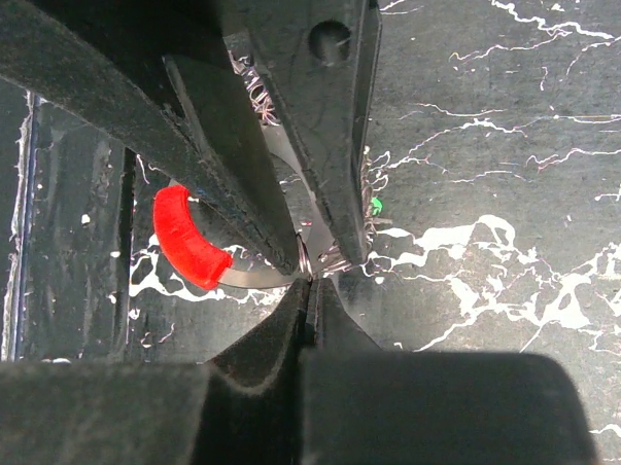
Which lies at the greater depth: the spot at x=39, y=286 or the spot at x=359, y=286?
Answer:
spot at x=39, y=286
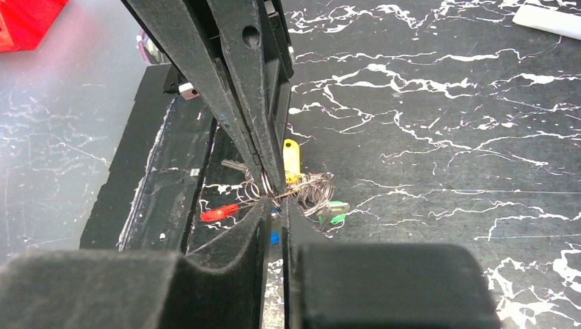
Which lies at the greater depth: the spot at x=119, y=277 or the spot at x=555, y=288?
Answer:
spot at x=555, y=288
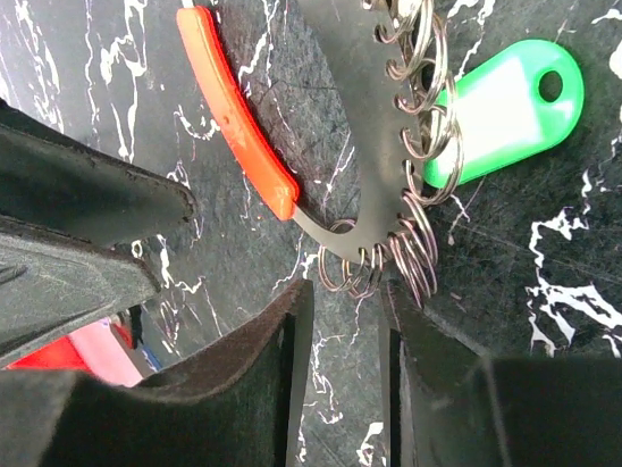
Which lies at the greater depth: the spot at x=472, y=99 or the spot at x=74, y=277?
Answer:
spot at x=74, y=277
